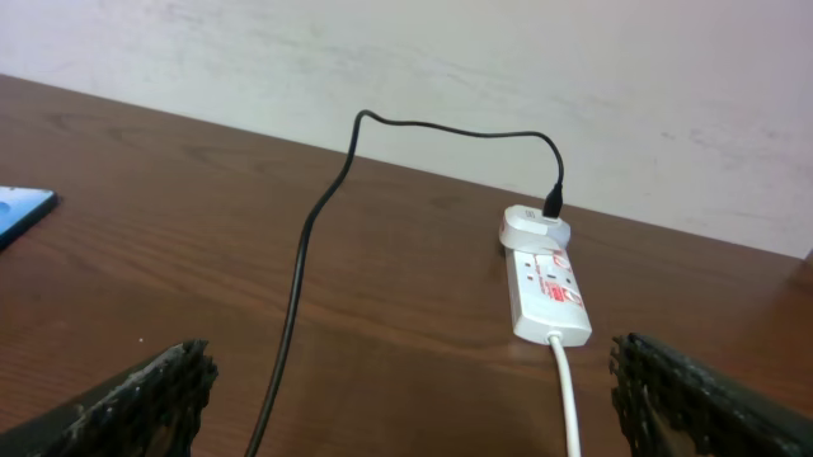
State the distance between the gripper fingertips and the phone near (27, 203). Roughly 0.437 metres.
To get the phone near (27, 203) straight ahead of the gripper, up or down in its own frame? Down.
